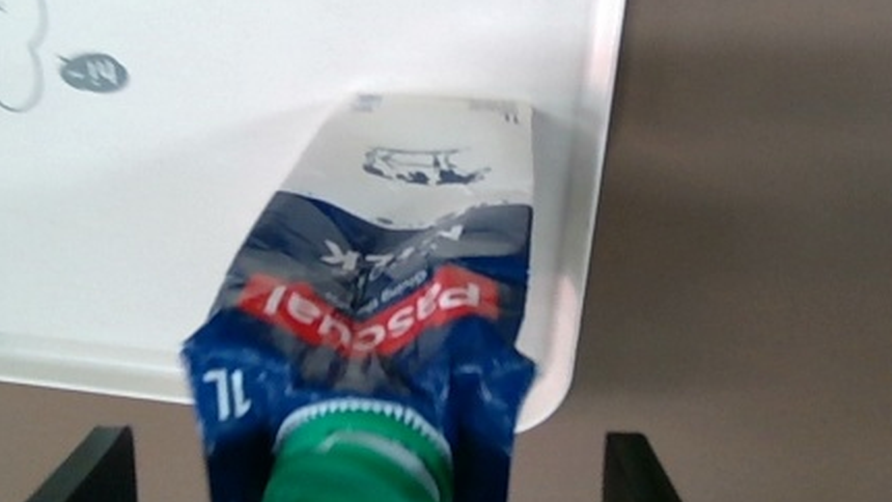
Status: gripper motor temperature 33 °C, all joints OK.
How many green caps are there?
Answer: There is one green cap.
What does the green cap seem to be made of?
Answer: Plastic
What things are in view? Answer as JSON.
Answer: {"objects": ["milk carton", "white tray", "brown surface", "gripper fingers"]}
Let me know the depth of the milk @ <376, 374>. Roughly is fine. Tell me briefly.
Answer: The camera sees the milk @ <376, 374> at a depth of 15 cm.
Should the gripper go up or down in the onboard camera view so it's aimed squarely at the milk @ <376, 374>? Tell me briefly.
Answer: In the gripper's camera frame, the direction toward the milk @ <376, 374> is up.
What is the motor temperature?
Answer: 33 °C
